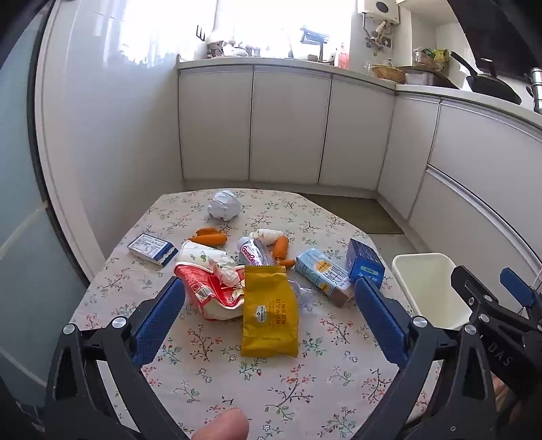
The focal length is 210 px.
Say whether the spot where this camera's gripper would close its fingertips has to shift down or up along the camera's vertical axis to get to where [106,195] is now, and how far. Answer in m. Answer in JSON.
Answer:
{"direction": "up", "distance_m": 0.115}

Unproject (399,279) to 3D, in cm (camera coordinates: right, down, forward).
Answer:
(26.6, 12.2, 36.3)

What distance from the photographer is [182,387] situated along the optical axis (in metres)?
0.18

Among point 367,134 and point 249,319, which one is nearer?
point 249,319

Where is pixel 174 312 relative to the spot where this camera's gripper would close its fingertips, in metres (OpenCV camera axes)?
(-0.049, 0.012, -0.038)

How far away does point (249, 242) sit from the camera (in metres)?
0.38

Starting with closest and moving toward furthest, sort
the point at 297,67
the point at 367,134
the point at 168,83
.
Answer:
the point at 168,83 → the point at 297,67 → the point at 367,134

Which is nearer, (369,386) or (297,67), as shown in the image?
(369,386)

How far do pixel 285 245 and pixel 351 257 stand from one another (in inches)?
5.27

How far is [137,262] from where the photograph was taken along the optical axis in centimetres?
35.4

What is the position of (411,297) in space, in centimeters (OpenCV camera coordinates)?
(26.9, 14.6, 31.5)

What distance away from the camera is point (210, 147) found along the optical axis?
105.8cm

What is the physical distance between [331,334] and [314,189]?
1.04 meters

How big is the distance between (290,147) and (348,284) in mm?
911

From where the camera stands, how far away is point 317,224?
0.53 m

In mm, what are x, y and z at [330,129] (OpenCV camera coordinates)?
(319, -495, 1017)

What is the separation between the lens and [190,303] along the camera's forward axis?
301mm

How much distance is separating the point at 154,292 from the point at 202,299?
13.3 cm

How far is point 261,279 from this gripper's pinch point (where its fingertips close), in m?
0.16

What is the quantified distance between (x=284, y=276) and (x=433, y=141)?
89.5 cm

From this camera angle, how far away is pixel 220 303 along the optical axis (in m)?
0.25

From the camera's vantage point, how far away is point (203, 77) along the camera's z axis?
84.2cm

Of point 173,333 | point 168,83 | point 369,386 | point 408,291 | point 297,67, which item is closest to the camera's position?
point 369,386

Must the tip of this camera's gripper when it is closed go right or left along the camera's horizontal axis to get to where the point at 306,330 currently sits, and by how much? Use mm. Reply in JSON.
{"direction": "right", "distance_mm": 53}

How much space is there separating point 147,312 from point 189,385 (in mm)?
210

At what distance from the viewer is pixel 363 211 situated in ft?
3.76

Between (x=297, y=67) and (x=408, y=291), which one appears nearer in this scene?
(x=408, y=291)
